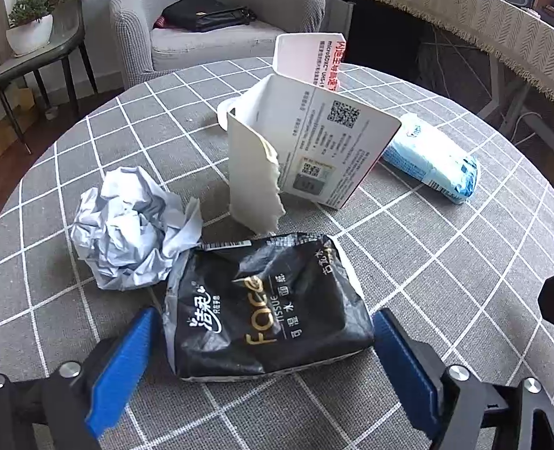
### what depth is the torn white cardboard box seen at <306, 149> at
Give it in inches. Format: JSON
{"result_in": 5.0}

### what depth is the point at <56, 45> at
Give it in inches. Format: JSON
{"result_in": 29.1}

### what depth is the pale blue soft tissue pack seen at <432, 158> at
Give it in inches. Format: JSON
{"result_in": 6.8}

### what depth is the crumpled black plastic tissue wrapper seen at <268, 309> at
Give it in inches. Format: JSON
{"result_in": 4.1}

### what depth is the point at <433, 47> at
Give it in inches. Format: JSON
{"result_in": 48.0}

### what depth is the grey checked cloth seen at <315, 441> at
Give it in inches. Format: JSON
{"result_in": 3.5}

